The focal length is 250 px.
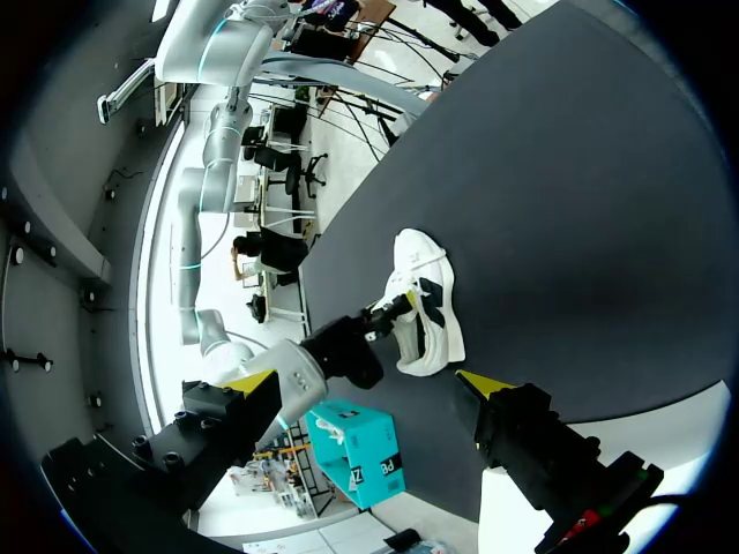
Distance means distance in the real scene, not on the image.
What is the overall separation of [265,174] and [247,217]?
2.310 ft

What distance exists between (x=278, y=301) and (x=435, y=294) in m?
3.264

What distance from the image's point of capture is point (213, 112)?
0.532 meters

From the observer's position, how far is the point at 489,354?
14.61 inches

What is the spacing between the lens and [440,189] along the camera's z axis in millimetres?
452

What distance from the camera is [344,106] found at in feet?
8.283

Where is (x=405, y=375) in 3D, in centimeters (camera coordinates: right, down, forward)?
(9.6, 22.9, 56.7)

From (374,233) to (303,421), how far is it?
3361 mm

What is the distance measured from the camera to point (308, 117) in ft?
12.478

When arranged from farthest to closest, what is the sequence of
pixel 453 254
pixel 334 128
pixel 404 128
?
pixel 334 128 → pixel 404 128 → pixel 453 254

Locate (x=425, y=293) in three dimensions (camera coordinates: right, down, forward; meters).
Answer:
(0.103, 0.019, 0.423)

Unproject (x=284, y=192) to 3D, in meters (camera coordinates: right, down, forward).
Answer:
(-1.447, -1.597, 3.906)

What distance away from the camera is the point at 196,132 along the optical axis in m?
3.244

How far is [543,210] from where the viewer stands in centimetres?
27.9

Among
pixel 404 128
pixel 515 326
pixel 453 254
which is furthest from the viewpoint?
pixel 404 128

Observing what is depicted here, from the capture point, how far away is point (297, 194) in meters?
3.976

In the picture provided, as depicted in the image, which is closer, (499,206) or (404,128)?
(499,206)

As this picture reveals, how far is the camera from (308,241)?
11.411 feet

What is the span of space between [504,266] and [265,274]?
2.786 metres

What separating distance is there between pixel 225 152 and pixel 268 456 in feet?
9.941

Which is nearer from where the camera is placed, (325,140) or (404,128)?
(404,128)

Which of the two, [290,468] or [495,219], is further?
[290,468]

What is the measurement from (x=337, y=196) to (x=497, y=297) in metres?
2.579
